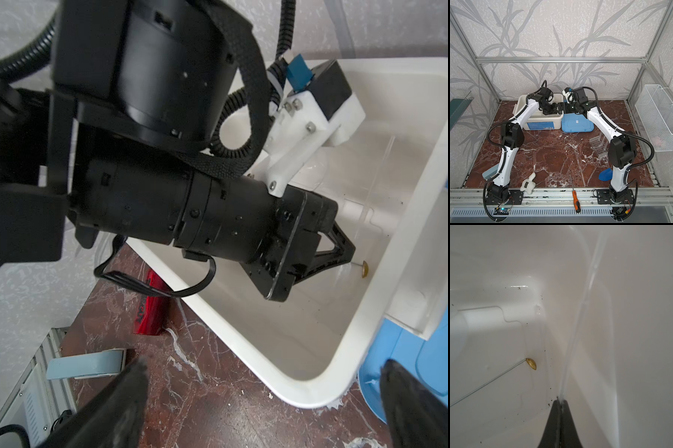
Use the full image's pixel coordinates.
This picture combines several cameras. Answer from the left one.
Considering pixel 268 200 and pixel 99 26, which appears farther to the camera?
pixel 268 200

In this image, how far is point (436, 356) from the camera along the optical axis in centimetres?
22.1

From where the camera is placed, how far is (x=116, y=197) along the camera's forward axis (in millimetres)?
135

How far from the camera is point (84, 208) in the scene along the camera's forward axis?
134 millimetres

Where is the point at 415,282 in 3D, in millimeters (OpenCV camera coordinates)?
(119, 34, 141)

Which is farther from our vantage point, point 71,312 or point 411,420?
point 71,312

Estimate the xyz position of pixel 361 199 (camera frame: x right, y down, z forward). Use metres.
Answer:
(0.187, -0.031, 0.319)

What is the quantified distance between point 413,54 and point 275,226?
343 mm

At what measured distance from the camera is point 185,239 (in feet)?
0.49

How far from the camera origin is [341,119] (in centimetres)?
16.4

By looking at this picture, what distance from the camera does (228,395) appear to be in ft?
1.15

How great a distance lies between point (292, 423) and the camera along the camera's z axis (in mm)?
289

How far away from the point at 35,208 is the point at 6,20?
1.806 ft

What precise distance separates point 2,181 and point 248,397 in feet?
1.12

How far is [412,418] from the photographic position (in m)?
0.07

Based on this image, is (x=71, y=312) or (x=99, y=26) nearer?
(x=99, y=26)

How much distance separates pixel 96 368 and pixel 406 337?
47.7 centimetres

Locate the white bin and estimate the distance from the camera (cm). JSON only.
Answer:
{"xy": [396, 64], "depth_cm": 17.5}
